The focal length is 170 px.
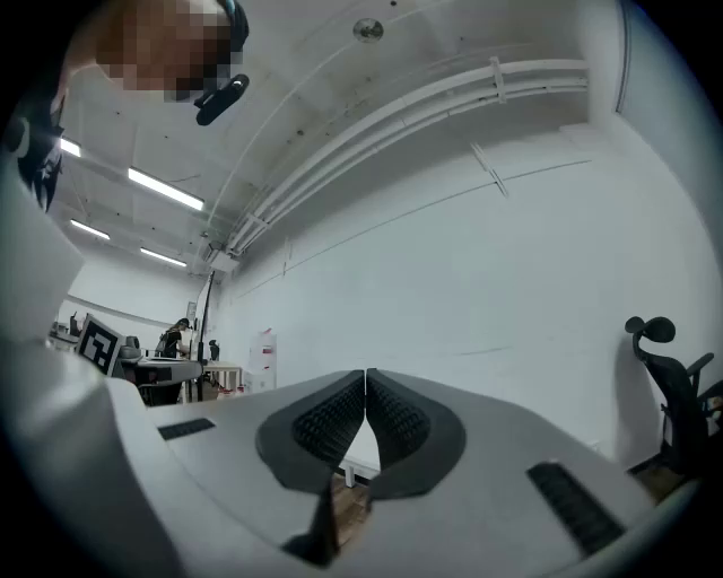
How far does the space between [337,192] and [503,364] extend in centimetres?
235.0

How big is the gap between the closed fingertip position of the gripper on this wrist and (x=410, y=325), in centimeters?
102.8

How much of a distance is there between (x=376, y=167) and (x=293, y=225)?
1.524 meters

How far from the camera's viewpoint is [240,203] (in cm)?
261.6

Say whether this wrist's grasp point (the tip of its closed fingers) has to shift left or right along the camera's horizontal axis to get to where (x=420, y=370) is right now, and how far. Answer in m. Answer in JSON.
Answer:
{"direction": "right", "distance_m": 0.346}

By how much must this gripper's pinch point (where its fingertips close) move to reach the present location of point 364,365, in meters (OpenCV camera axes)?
(0.003, 0.517, 1.064)

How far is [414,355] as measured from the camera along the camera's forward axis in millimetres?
1001

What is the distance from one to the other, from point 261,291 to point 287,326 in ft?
3.566

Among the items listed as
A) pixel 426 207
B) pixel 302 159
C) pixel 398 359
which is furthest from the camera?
pixel 302 159

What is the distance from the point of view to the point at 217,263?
10.251 feet

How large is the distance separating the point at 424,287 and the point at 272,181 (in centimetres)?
254.7

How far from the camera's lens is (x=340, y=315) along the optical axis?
1423 millimetres

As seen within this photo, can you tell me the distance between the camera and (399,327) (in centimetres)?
110.7

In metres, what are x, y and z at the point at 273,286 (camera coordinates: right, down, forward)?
(-1.308, -0.006, 2.288)

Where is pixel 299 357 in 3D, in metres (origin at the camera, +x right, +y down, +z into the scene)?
(-0.653, 0.712, 1.586)

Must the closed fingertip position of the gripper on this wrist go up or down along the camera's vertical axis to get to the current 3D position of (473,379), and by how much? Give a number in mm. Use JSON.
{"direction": "down", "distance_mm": 455}

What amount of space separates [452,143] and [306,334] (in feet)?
7.742

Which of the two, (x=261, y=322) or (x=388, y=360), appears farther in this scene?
(x=261, y=322)

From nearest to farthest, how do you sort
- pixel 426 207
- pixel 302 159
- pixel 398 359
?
pixel 398 359
pixel 426 207
pixel 302 159

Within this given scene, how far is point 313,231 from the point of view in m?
2.058

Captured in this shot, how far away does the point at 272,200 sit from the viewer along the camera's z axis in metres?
1.746

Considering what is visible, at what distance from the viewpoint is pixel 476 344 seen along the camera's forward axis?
0.818m

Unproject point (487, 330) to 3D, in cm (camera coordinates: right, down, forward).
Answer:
(67.1, 23.9, 80.5)

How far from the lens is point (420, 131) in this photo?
1516 mm

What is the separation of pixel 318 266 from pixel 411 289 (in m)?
1.079

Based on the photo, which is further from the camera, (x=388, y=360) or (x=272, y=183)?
(x=272, y=183)

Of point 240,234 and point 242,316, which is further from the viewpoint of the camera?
point 242,316
